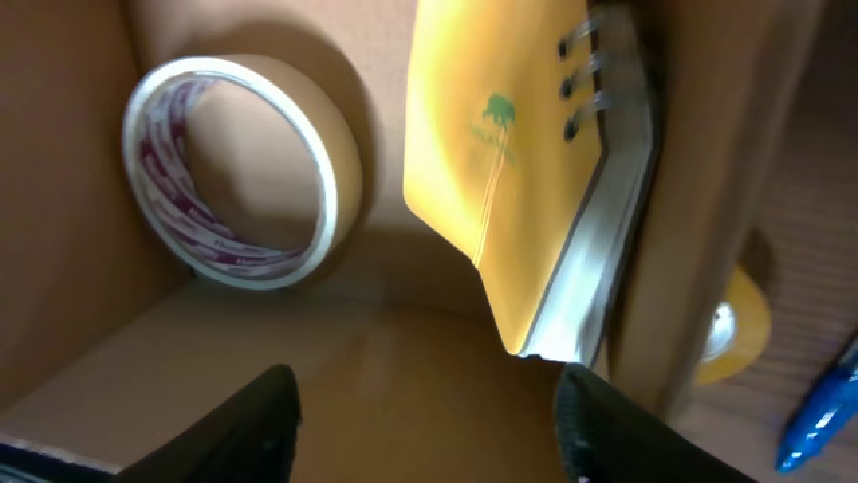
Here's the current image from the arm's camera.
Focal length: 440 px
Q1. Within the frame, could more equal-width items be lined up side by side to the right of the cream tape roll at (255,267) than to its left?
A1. yes

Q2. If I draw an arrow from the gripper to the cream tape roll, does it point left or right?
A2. left

